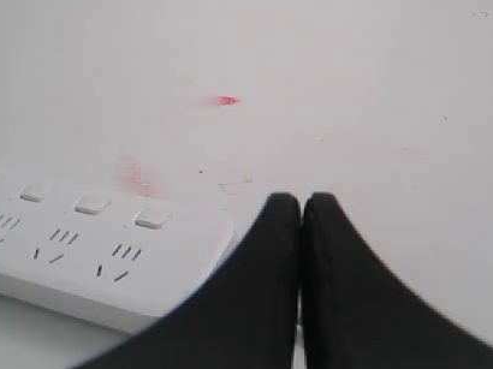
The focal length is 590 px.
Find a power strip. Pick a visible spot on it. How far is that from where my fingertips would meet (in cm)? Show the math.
Where the fingertips would meet: pixel (301, 267), depth ≈ 12.0 cm
Power strip: pixel (54, 251), depth ≈ 32.1 cm
Forward = object depth - fingertip depth = 32.1 - 12.0 = 20.1 cm
Right of the fingertips ≈ -13.0 cm
Down from the fingertips ≈ 4.8 cm
Total distance = √(forward² + right² + down²) = √(20.1² + (-13.0)² + 4.8²) = 24.4 cm
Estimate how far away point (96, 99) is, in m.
0.501
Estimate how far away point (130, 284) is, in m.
0.298
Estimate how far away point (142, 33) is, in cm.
59.6
